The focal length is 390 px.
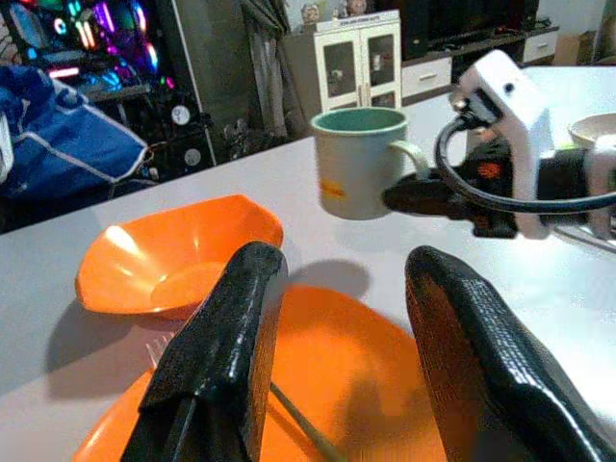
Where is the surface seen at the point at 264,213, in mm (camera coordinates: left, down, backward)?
(47, -18, -393)

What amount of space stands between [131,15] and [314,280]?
3.421ft

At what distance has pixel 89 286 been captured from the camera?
324 millimetres

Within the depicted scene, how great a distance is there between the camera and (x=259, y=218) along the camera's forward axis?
15.72 inches

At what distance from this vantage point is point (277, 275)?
0.090 metres

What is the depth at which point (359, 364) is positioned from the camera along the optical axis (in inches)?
10.64

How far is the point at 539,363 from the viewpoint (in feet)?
0.192

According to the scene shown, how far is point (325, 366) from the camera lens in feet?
0.896

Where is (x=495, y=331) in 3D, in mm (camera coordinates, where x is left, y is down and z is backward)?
(-29, 16, -63)

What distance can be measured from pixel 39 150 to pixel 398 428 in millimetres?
719

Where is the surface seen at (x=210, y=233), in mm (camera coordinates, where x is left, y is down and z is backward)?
(109, 2, -424)

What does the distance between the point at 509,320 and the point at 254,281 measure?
0.151ft

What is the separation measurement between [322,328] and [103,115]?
67.9 centimetres

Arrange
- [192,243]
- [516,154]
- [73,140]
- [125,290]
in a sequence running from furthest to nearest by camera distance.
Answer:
1. [73,140]
2. [192,243]
3. [125,290]
4. [516,154]

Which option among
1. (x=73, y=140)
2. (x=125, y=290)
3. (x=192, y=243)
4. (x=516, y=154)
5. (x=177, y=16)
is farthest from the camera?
(x=177, y=16)

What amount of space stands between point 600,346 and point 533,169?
144 millimetres

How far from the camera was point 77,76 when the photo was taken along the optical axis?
104.5 centimetres

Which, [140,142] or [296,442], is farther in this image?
[140,142]

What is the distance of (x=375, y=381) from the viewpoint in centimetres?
25.7

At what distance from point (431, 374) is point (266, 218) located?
12.47 inches

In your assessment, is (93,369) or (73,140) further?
(73,140)

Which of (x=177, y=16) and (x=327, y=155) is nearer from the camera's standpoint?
(x=327, y=155)

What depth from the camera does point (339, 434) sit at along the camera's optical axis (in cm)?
23.0
